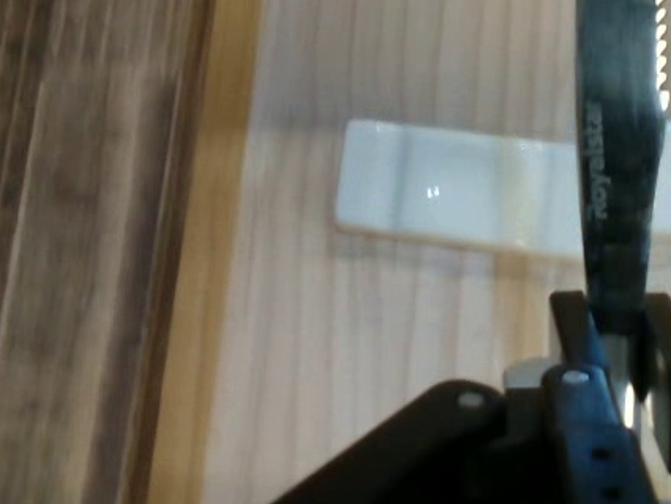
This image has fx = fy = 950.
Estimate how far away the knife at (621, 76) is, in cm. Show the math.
Real span ≈ 1.4 cm
Edges: (577, 76), (665, 76)
Span in pixels = 665 − 577 = 88 px
Distance = focal length × real span / span in pixels = 950 × 1.4 / 88 = 15.1 cm
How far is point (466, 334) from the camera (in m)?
0.383
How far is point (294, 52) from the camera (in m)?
0.424
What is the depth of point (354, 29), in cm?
42.1
